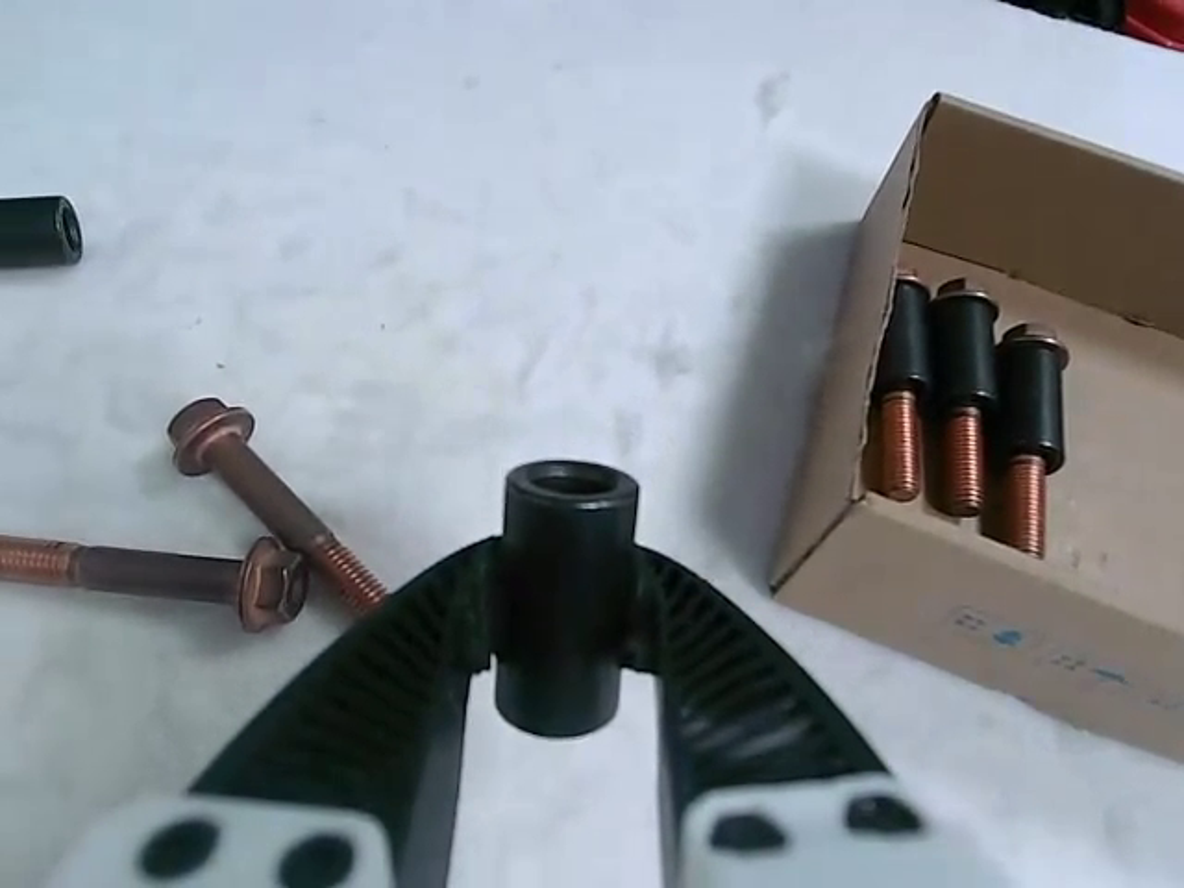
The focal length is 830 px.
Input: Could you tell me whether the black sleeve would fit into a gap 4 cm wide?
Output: yes
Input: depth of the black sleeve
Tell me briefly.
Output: Somewhere near 11.6 cm.
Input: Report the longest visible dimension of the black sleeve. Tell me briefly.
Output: It comes to about 4.2 cm.
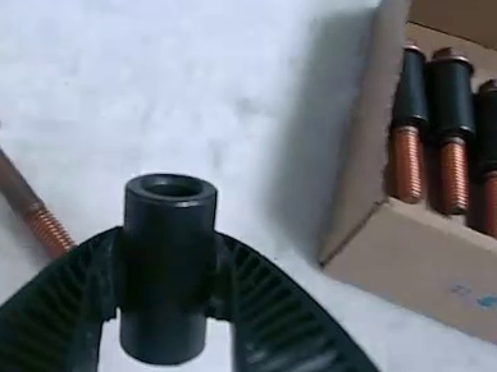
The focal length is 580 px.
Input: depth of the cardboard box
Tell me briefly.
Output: Somewhere near 17.0 cm.
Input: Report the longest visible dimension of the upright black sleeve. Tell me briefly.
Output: It comes to about 4.2 cm.
